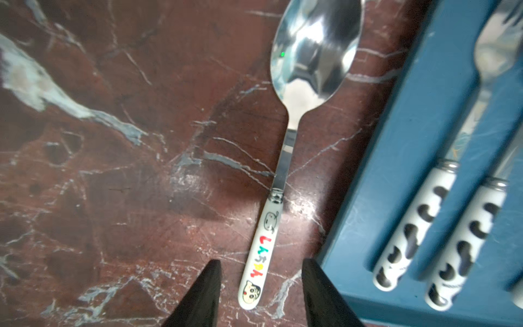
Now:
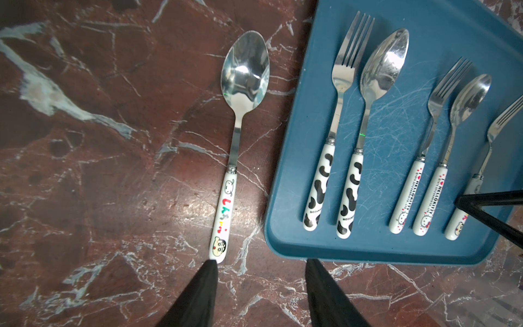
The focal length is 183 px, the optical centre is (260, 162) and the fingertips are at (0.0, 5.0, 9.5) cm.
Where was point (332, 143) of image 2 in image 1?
[452, 170]
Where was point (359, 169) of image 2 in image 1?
[493, 214]
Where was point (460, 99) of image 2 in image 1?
out of view
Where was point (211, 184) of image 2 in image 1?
[246, 210]
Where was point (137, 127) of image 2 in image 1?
[148, 129]
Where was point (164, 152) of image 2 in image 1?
[184, 165]
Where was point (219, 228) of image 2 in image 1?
[253, 271]
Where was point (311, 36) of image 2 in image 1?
out of view
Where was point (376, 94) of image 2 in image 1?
out of view
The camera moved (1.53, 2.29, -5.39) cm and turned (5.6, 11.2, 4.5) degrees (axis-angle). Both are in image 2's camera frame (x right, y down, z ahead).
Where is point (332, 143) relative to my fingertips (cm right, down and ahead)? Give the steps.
Same point in image 1: (452, 170)
Lens distortion: small
Corrected for the turn = (452, 170) rotated by (-5.6, -11.2, -4.5) degrees = (390, 174)
Shift in x = 390 - 332 = 58 px
Pixels from centre = 390 - 260 = 130 px
Depth = (focal length × move right - pixels from centre × move ahead) / shift = (183 × 1.53 - 130 × (-5.39)) / 58 = (279.99 - (-700.7)) / 58 = 980.69 / 58 = 16.9 cm
Right of the camera ≈ 6.6 cm
Down from the camera ≈ -1.6 cm
From the fingertips = (right, down, depth) - fingertips = (6.6, -1.6, 16.9) - (0.0, 5.0, 9.5) = (6.6, -6.6, 7.4) cm
Is that point where the fingertips would close? no
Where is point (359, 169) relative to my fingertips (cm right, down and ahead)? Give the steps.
Same point in image 1: (493, 214)
Lens distortion: small
Corrected for the turn = (493, 214) rotated by (-5.6, -11.2, -4.5) degrees = (424, 208)
Shift in x = 424 - 359 = 65 px
Pixels from centre = 424 - 260 = 164 px
Depth = (focal length × move right - pixels from centre × move ahead) / shift = (183 × 1.53 - 164 × (-5.39)) / 65 = (279.99 - (-883.96)) / 65 = 1163.95 / 65 = 17.9 cm
Right of the camera = (x - centre x) × depth / focal length = (359 - 260) × 17.9 / 183 = 9.7 cm
Down from the camera = (y - centre y) × depth / focal length = (169 - 162) × 17.9 / 183 = 0.7 cm
From the fingertips = (right, down, depth) - fingertips = (9.7, 0.7, 17.9) - (0.0, 5.0, 9.5) = (9.7, -4.3, 8.4) cm
Is that point where the fingertips would close? no
